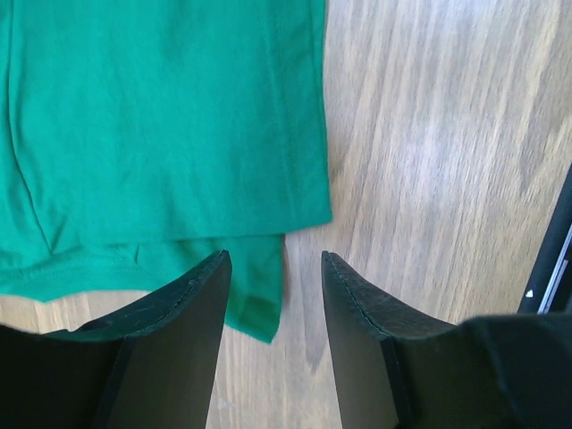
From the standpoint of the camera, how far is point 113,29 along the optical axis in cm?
16.8

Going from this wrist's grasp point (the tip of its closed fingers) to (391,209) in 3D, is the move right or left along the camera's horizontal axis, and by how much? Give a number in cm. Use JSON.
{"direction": "right", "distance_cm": 5.9}

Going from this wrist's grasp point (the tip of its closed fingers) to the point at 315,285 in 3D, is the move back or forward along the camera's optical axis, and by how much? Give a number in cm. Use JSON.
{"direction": "forward", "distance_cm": 5.2}

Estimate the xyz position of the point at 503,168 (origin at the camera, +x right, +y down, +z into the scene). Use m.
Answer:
(0.103, -0.024, 0.165)

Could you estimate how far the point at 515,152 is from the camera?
6.38 inches

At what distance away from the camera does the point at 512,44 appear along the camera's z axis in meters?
0.149

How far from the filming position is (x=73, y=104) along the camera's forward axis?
185mm

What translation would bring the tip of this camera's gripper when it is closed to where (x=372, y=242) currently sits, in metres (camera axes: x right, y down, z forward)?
(0.051, -0.004, 0.038)

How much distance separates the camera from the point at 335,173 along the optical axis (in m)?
0.179

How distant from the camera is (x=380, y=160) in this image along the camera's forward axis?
0.173m

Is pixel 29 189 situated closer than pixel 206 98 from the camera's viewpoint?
No

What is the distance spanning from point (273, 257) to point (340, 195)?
0.049 meters

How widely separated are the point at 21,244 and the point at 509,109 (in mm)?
282

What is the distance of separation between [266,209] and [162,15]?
103 millimetres

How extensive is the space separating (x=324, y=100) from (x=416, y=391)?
14.4 cm

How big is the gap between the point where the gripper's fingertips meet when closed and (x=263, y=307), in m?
0.051

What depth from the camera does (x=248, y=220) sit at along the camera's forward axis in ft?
0.593

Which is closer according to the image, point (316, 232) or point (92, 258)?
point (316, 232)

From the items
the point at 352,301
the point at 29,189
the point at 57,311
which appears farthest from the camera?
the point at 57,311

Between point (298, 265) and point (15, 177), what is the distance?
6.69 inches

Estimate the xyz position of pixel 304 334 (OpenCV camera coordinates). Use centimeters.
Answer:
(1.0, 7.0, 21.3)

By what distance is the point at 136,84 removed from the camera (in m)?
0.175

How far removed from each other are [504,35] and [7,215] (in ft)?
0.930

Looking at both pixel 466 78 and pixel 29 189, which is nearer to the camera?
pixel 466 78

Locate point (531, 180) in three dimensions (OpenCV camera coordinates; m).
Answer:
(0.116, -0.019, 0.165)

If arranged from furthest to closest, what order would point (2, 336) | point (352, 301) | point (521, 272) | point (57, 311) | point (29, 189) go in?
1. point (57, 311)
2. point (29, 189)
3. point (521, 272)
4. point (352, 301)
5. point (2, 336)

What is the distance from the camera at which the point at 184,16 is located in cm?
15.7
